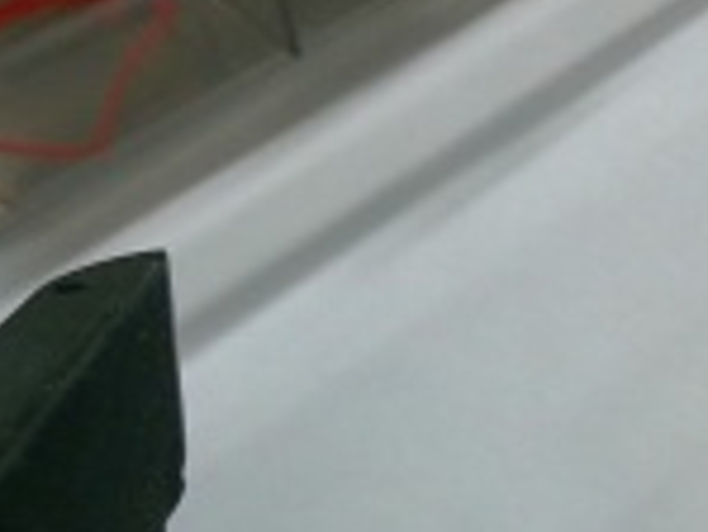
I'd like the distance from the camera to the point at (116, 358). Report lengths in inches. Its depth is about 3.4 inches.
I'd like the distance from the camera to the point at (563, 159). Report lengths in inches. Its depth is about 9.3 inches.
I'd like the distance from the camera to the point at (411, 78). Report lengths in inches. Its depth is about 10.4 inches.
